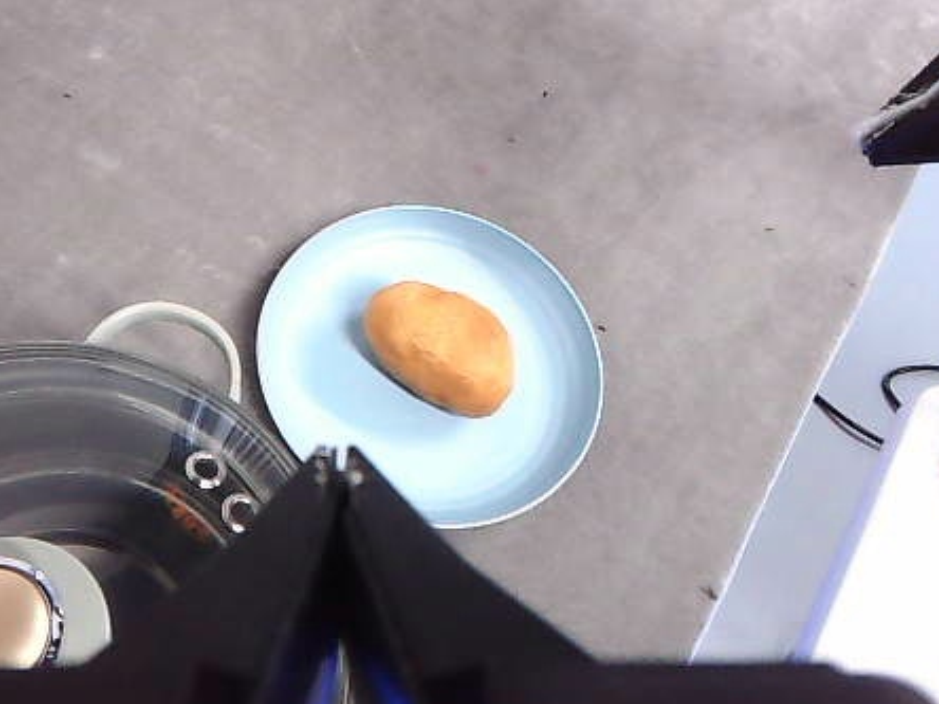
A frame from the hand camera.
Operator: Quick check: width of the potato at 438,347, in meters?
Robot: 0.062 m
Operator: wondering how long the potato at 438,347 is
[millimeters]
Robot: 90 mm
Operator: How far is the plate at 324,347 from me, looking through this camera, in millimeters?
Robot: 561 mm
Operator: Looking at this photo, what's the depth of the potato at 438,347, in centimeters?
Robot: 51.1 cm
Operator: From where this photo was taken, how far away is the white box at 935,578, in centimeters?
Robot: 60.0 cm
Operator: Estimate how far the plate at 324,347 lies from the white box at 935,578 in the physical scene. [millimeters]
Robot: 408 mm
